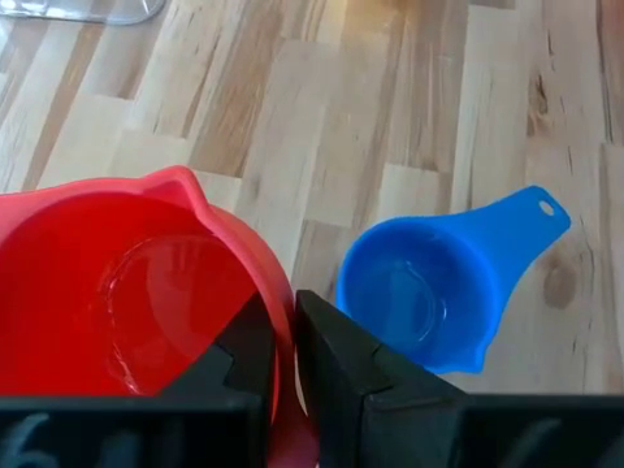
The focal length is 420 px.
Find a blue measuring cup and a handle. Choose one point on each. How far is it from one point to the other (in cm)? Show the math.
Blue measuring cup: at (433, 268), depth ≈ 23.4 cm
Handle: at (508, 229), depth ≈ 21.3 cm
Offset across the image ≈ 3.6 cm
Depth offset = 23.4 − 21.3 = 2.1 cm
Straight-line distance = √(offset across the image² + depth offset²) = √(3.6² + 2.1²) = 4.2 cm
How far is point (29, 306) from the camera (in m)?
0.112
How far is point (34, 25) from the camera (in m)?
0.326
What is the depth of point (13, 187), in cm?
28.3
